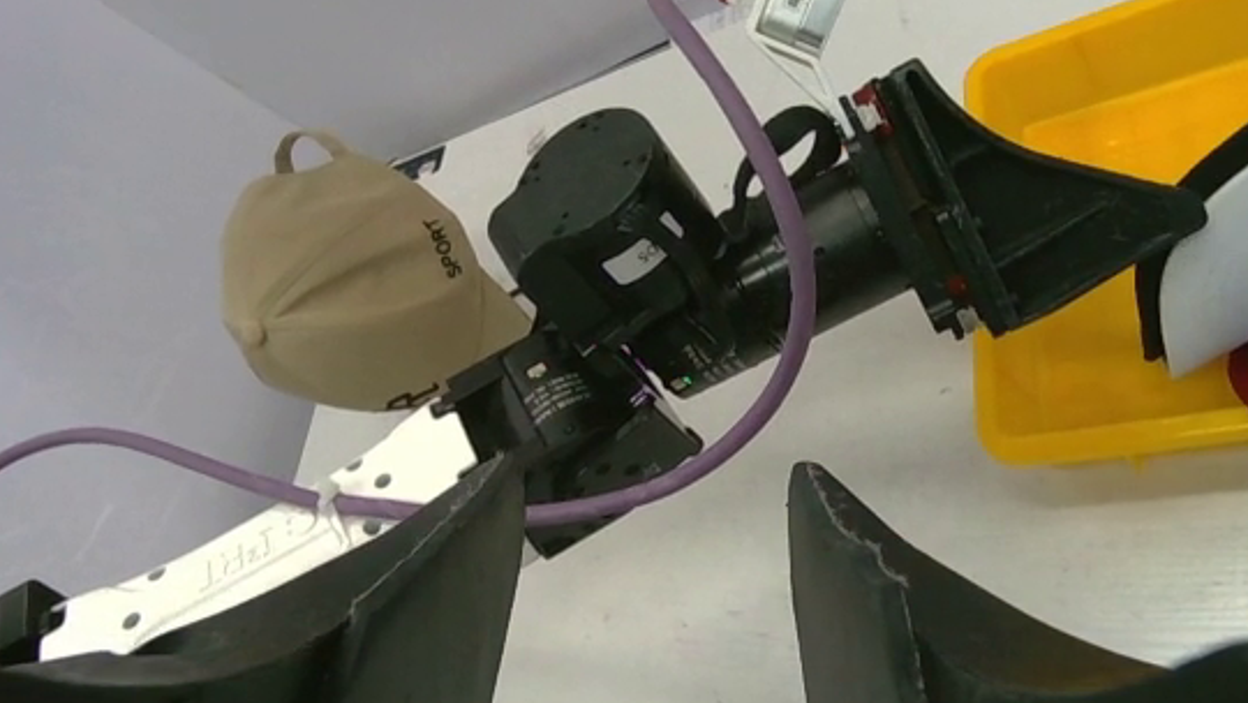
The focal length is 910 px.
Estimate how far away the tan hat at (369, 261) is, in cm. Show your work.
True size ≈ 16.7 cm
Edge pixels: (243, 354), (446, 205)
Size in the image = √((446 - 243)² + (354 - 205)²) = 252 px
Depth = focal length × true size / size in the image = 910 × 16.7 / 252 = 60.3 cm
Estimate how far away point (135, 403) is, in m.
0.85
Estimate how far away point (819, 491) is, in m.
0.13
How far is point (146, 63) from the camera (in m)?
0.89
